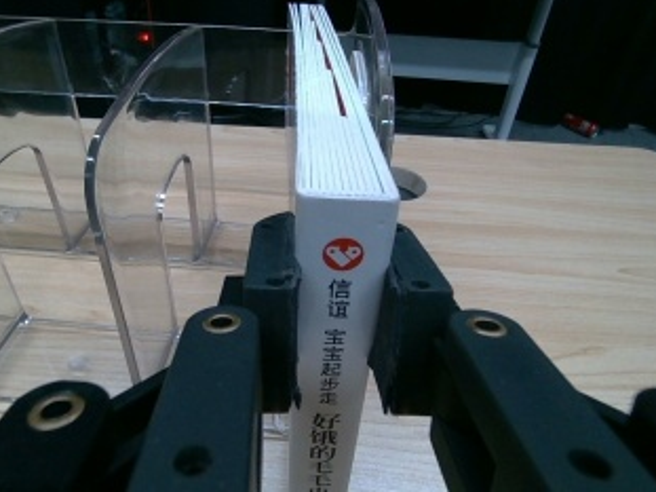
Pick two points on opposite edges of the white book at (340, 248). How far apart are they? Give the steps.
True size ≈ 1.7 cm
Opposite edges: (296, 248), (391, 248)
Apparent size = 391 - 296 = 95 px
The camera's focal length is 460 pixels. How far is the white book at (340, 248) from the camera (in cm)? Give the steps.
Distance = focal length × true size / apparent size = 460 × 1.7 / 95 = 8.2 cm
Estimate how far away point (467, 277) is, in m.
0.271
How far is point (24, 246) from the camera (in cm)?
28.1
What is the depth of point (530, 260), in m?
0.285
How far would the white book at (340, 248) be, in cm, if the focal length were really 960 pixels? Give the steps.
Distance = focal length × true size / apparent size = 960 × 1.7 / 95 = 17.2 cm
